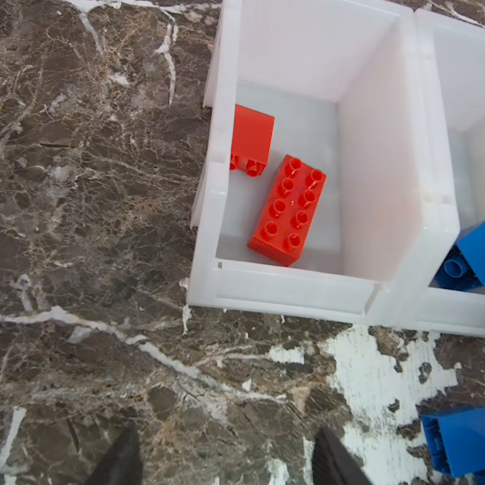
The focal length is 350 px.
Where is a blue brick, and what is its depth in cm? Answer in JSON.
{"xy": [463, 445], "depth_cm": 21.5}
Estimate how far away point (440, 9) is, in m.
0.35
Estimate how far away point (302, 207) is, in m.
0.23
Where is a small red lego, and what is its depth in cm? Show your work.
Location: (277, 240)
Edges: (265, 201), (311, 220)
Size in pixels = sqrt((311 - 265)^2 + (220 - 201)^2) = 50 px
True size: about 3.2 cm
Depth = focal length * true size / size in pixels = 350 * 3.2 / 50 = 22.4 cm
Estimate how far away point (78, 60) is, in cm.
25.0
